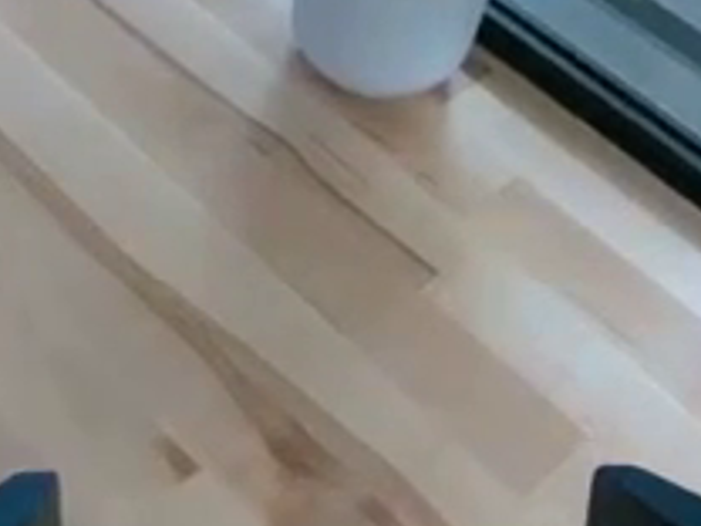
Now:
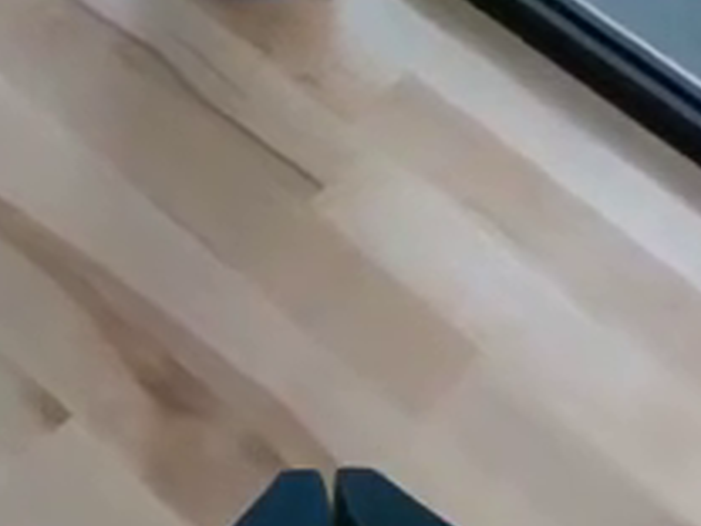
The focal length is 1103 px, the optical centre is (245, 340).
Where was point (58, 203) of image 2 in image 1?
[192, 272]
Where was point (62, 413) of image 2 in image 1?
[191, 466]
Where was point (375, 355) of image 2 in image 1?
[485, 432]
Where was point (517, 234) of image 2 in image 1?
[619, 329]
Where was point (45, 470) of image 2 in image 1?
[174, 517]
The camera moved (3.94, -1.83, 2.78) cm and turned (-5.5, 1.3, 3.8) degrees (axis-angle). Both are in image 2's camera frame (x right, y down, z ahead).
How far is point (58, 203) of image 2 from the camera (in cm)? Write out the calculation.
Match in image 1: (192, 272)
Lens distortion: small
Without the rotation = (192, 272) rotated by (5.5, -1.3, -3.8) degrees = (158, 169)
Parallax in x = 158 - 58 = 100 px
Pixels from centre = 158 - 245 = -87 px
Depth = (focal length * move right - pixels from centre * move ahead) / parallax = (1103 * 3.94 - (-87) * 2.78) / 100 = (4345.82 - (-241.86)) / 100 = 4587.68 / 100 = 45.9 cm
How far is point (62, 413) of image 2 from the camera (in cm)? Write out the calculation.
Match in image 1: (191, 466)
Lens distortion: small
Without the rotation = (191, 466) rotated by (5.5, -1.3, -3.8) degrees = (171, 364)
Parallax in x = 171 - 62 = 109 px
Pixels from centre = 171 - 245 = -74 px
Depth = (focal length * move right - pixels from centre * move ahead) / parallax = (1103 * 3.94 - (-74) * 2.78) / 109 = (4345.82 - (-205.72)) / 109 = 4551.54 / 109 = 41.8 cm
